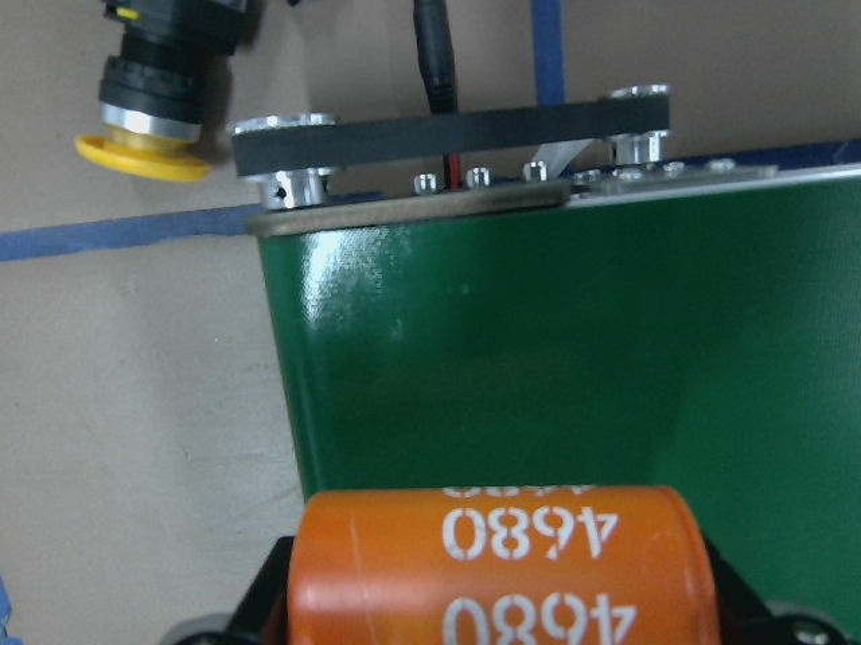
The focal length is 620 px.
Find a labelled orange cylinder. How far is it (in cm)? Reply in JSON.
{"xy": [530, 565], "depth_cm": 11.5}
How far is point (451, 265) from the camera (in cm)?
15.7
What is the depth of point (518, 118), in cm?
16.6
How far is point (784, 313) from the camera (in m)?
0.168
